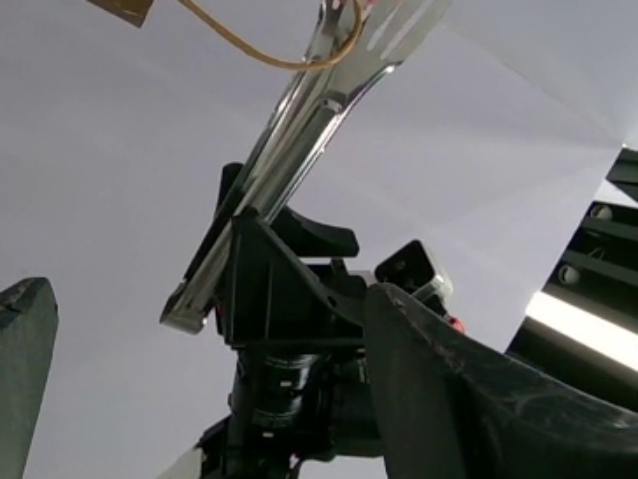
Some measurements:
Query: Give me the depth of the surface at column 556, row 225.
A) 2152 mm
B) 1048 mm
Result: B
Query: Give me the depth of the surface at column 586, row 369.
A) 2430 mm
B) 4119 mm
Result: A
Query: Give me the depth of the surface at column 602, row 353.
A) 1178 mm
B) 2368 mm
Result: B
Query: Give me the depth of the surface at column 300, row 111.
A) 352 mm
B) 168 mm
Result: A
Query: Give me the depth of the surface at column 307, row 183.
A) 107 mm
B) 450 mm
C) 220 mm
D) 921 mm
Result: D
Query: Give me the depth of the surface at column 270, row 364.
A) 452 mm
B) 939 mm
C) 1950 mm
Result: A
